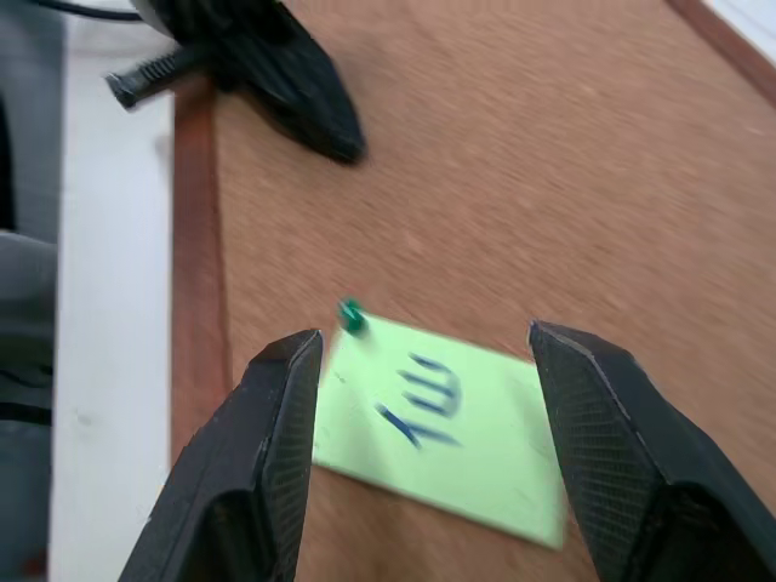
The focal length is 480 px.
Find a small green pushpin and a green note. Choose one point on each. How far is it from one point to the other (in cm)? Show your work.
Small green pushpin: pixel (352, 318), depth: about 15.2 cm
Green note: pixel (429, 417), depth: about 14.2 cm
Gap in the image plane: about 3.7 cm
Depth gap = 15.2 - 14.2 = 1.0 cm
Distance = sqrt(gap in the image plane^2 + depth gap^2) = sqrt(3.7^2 + 1.0^2) = 3.8 cm
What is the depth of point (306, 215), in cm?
18.2
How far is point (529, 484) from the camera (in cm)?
13.2
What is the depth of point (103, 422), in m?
0.144
